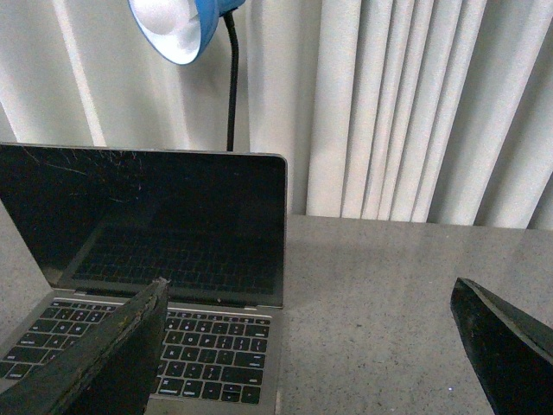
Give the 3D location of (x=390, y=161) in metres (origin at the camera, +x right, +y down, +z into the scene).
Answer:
(0.182, -0.081, 0.551)

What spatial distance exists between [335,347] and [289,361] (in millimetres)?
56

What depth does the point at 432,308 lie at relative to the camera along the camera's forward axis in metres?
0.44

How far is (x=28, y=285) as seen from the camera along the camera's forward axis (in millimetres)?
464

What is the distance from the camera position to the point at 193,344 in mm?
376

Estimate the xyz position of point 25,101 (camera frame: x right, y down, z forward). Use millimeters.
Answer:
(-417, -183, 564)

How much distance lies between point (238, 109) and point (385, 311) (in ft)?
1.24

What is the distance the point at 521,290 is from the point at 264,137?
428 mm

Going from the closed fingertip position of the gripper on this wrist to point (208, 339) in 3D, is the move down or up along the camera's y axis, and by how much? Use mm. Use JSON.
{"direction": "down", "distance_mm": 119}

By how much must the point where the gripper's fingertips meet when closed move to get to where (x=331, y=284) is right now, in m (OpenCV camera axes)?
(0.066, 0.076, 0.372)

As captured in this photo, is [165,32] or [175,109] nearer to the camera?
[165,32]

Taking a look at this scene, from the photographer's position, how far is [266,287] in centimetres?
40.2

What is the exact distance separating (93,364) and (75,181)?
310 mm

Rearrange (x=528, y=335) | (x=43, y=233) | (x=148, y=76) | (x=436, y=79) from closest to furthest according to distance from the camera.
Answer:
(x=528, y=335), (x=43, y=233), (x=436, y=79), (x=148, y=76)

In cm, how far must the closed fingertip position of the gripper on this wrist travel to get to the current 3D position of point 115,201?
29.3

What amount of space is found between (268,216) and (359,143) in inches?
10.43

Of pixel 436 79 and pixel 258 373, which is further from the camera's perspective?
pixel 436 79

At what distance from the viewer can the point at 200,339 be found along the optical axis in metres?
0.38

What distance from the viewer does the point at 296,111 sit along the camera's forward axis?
54.8 centimetres

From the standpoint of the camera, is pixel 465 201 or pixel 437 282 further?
pixel 465 201

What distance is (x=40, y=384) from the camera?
0.06 m

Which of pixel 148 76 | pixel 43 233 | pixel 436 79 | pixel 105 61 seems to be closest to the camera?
pixel 43 233

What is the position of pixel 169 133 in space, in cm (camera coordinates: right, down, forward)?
(-19.1, -13.9, 61.0)

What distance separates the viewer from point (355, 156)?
549 mm

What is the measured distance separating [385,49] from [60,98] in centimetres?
54.3

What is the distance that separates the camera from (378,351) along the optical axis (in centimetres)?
38.1

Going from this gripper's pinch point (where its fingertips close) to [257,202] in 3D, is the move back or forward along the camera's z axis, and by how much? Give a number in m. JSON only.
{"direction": "forward", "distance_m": 0.227}
